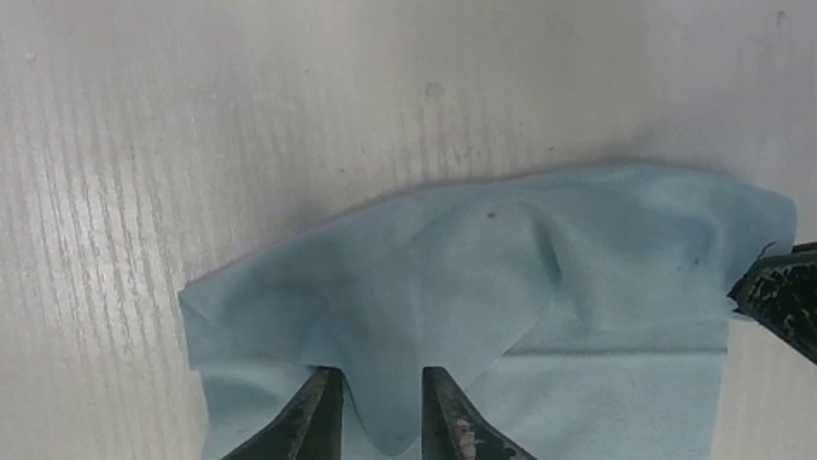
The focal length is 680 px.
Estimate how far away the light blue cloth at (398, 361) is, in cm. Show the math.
Real span ≈ 13.0 cm
Edge pixels: (203, 381), (726, 330)
Span in the image = √((726 − 203)² + (381 − 330)²) = 525 px
Distance = focal length × real span ÷ span in the image = 680 × 13.0 ÷ 525 = 16.8 cm
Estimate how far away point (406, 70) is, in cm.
14.6
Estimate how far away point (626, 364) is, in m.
0.17
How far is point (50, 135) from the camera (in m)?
0.14
